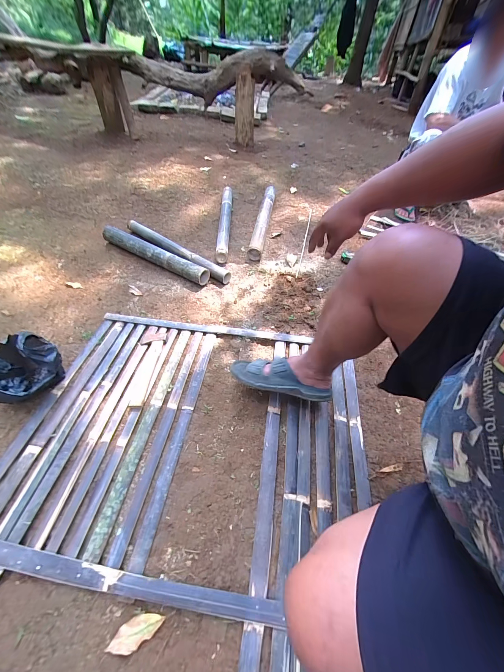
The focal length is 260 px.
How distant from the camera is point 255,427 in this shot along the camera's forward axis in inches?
29.10

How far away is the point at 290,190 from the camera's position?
1.756m

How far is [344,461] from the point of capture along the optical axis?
0.667 meters

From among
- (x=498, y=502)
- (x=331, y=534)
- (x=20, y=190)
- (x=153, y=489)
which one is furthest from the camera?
(x=20, y=190)

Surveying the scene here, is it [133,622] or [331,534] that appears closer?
[331,534]

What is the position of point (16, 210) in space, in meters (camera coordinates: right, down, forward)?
(-1.263, -0.672, 1.421)

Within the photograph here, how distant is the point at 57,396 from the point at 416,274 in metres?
0.918

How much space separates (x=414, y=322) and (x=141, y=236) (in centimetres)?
132.0

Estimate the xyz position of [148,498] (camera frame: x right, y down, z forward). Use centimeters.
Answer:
(-24.1, 37.9, 61.7)

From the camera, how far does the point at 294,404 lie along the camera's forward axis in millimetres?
762

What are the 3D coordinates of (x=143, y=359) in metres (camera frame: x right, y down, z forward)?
(-0.352, 0.077, 0.860)

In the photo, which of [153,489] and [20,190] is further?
[20,190]

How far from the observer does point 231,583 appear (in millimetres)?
524

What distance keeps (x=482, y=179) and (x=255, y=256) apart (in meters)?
0.955

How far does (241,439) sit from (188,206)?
1395 mm

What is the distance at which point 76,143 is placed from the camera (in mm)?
2114

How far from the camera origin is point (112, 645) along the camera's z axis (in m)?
0.469

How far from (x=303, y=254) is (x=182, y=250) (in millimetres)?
575

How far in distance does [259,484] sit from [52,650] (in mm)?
451

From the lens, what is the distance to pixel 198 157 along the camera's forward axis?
2.100 m

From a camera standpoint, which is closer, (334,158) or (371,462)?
(371,462)

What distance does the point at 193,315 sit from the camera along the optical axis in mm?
1004

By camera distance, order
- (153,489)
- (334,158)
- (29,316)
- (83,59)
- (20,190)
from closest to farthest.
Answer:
(153,489) < (29,316) < (20,190) < (83,59) < (334,158)
